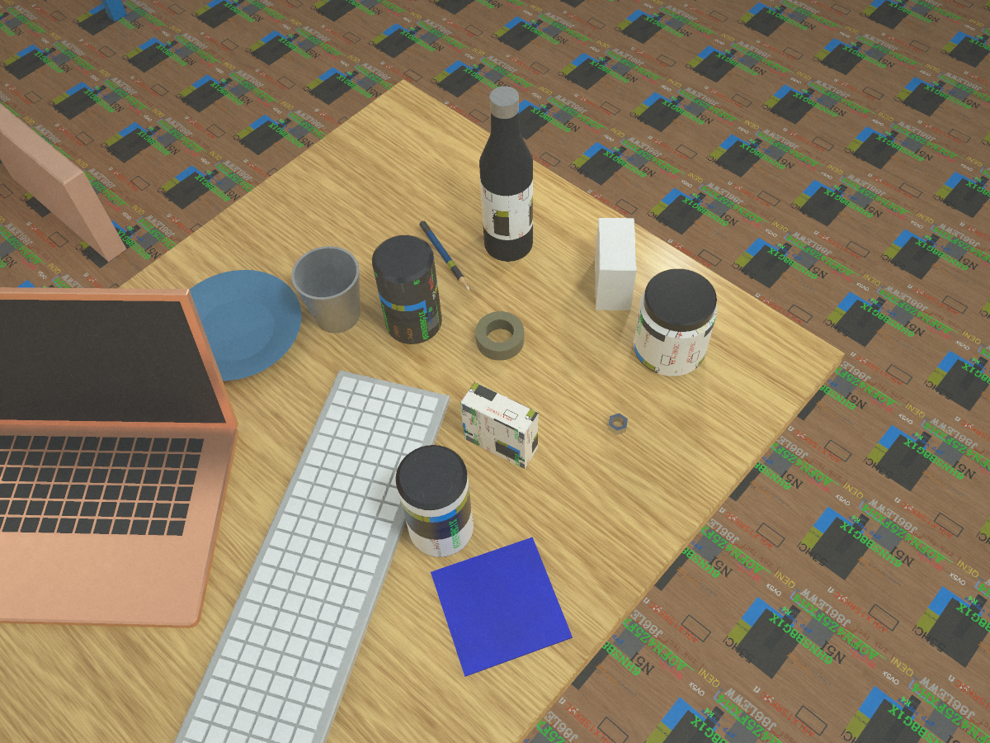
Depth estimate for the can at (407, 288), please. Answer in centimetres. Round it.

100cm

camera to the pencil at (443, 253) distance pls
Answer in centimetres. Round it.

115cm

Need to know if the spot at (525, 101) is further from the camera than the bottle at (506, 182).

yes

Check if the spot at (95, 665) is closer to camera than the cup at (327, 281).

yes

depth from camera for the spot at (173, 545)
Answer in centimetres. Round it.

96cm

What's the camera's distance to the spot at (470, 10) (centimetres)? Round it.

267cm

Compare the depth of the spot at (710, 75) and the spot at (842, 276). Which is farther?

the spot at (710, 75)

